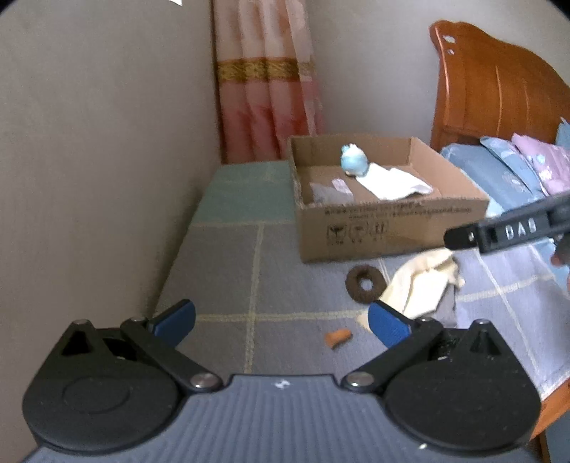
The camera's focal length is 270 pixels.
hey which is further back, the white cloth at <395, 181> or the grey checked spread
Answer:
The white cloth.
From the blue plush toy at <353, 160>, how far is the grey cloth at <326, 194>? In mm, please.
Answer:
127 mm.
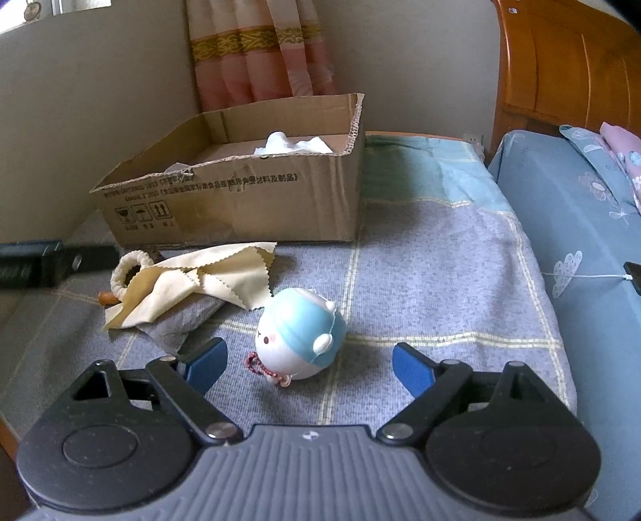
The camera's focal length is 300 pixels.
hey which is further back, the round white-and-blue plush toy or the yellow cloth at <192, 280>
Answer:
The yellow cloth.
From the grey cloth at <180, 325>, how far is the round white-and-blue plush toy at <299, 334>? In mm, please.
Answer:
98 mm.
